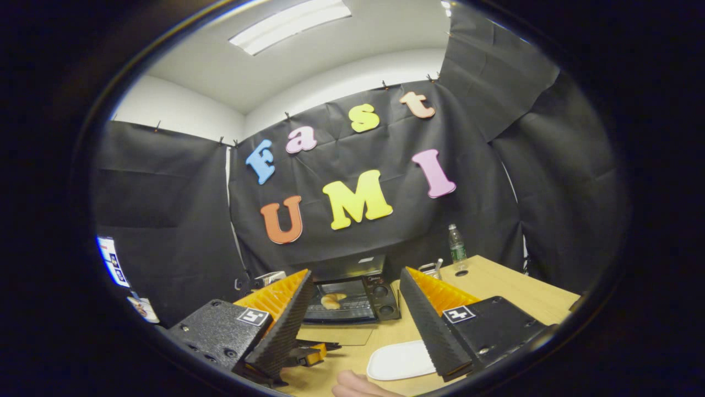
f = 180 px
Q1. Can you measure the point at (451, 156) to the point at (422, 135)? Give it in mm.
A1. approx. 233 millimeters

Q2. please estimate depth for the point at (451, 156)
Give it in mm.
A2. approx. 865 millimeters

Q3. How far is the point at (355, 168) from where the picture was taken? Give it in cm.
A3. approx. 103 centimeters

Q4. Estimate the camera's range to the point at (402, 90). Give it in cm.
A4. approx. 104 centimeters

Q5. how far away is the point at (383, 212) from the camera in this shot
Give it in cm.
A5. approx. 93 centimeters

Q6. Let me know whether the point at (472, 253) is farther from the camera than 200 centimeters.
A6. no

